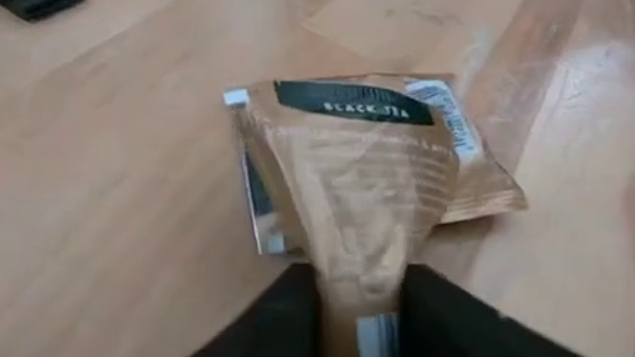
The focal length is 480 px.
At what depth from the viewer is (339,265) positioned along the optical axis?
9.0cm

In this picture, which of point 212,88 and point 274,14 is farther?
point 274,14

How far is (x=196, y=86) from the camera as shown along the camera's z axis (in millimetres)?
140

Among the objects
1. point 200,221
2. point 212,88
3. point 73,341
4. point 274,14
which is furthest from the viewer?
point 274,14

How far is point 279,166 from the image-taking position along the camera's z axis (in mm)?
99

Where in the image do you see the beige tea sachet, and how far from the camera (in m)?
[367, 166], 0.102 m

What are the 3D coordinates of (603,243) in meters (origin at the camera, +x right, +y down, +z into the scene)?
(0.072, 0.016, 0.121)

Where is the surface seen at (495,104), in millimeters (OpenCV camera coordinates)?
(56, -23, 152)

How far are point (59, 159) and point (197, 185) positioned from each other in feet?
0.116

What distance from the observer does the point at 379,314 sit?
3.47 inches

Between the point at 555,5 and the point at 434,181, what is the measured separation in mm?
142

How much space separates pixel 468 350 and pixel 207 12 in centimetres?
14.2

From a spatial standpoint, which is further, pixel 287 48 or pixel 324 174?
pixel 287 48

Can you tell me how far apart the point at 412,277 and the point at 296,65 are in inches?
3.33

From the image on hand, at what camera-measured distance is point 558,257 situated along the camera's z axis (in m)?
0.116

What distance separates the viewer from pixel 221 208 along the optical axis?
112 mm

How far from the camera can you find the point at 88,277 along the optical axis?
0.310 ft

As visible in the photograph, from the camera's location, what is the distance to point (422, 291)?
86 mm
